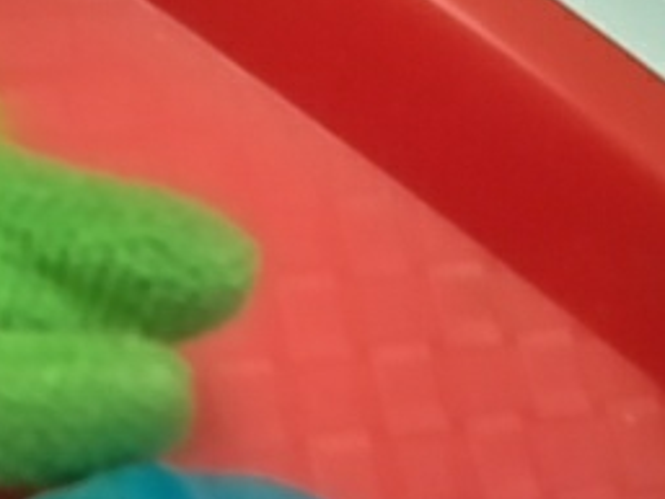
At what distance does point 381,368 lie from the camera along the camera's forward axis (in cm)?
8.7

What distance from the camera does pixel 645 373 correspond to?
9.7 centimetres

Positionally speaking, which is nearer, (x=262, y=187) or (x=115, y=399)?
(x=115, y=399)

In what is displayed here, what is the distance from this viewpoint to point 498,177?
0.307 feet

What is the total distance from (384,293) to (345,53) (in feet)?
0.081

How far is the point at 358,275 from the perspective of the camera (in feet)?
0.296

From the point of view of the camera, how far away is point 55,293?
51 millimetres

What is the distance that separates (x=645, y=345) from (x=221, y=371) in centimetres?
4.6

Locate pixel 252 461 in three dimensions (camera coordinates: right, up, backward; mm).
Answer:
(-7, -19, -78)

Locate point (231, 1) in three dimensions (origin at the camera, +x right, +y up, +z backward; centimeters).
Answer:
(-1.0, 2.6, -9.4)

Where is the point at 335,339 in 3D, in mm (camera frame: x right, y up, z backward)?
(0, -9, -86)

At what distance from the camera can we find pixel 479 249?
97mm

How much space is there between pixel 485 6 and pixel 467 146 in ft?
0.044

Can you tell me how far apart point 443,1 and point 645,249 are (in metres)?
0.032

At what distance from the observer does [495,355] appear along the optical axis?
0.301 feet

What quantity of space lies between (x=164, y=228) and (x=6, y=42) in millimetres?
47

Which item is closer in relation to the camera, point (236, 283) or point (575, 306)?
point (236, 283)

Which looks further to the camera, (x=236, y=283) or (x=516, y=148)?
(x=516, y=148)

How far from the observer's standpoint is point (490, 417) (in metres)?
0.089

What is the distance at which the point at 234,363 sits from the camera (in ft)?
0.268
